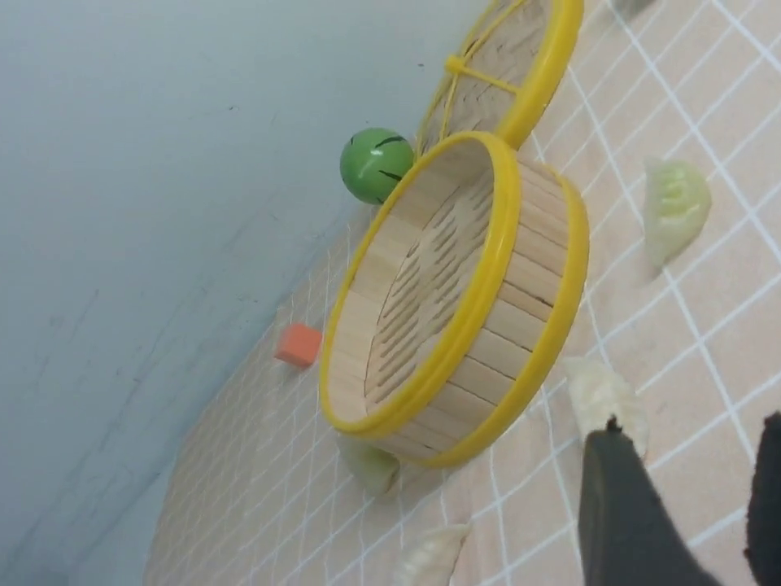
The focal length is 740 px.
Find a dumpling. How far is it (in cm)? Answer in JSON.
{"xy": [601, 394], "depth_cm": 34.9}
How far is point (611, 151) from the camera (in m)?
0.460
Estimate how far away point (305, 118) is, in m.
0.803
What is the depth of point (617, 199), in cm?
43.2
